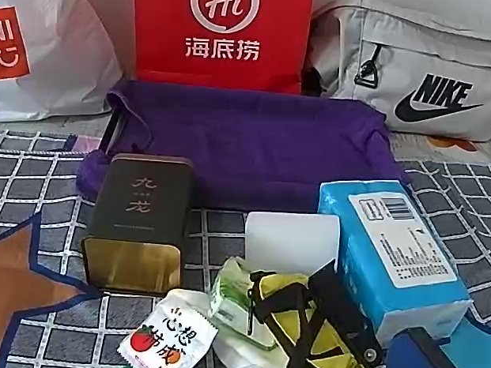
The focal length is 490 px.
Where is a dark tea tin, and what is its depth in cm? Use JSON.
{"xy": [138, 225], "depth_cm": 38.0}
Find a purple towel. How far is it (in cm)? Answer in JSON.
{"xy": [249, 142], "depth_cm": 59.1}
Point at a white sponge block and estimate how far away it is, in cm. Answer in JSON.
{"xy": [292, 241], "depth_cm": 39.6}
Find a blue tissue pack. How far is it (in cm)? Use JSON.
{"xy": [399, 257], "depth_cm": 36.7}
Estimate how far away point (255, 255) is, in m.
0.403
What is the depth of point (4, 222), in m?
0.461
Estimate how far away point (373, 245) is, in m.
0.378
